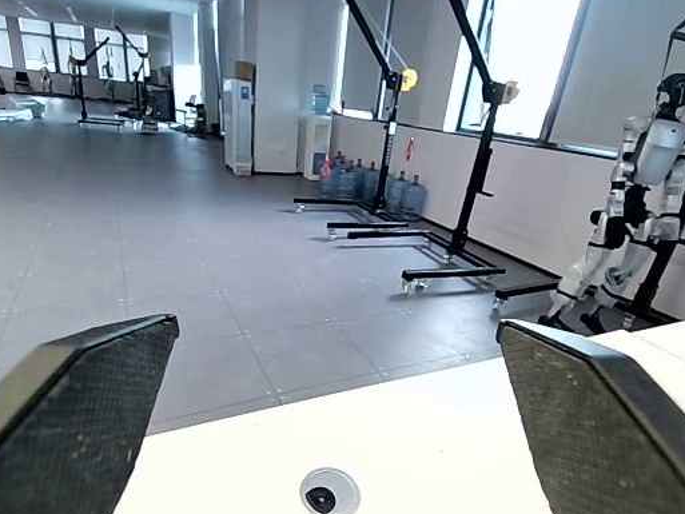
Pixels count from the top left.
(1) How far is the spot at pixel [681, 330] from where the picture was taken?
Solution: 78 centimetres.
(2) Please compute the straight-line distance between the spot at pixel [681, 330] and the spot at pixel [286, 481].
Solution: 83 centimetres.
(3) Compare the depth of the spot at pixel [246, 382] and the spot at pixel [333, 475]; which is closer to the camera?
Solution: The spot at pixel [333, 475].
(4) How far is the spot at pixel [158, 359] from the spot at pixel [246, 382]?
Solution: 168 centimetres.
(5) Need depth of the spot at pixel [286, 481] from the camera.
Solution: 38 centimetres.
(6) the camera and the spot at pixel [660, 138] less than 410 centimetres apart?
Solution: Yes.
(7) What is the depth value of the spot at pixel [673, 483]?
Solution: 5 centimetres.
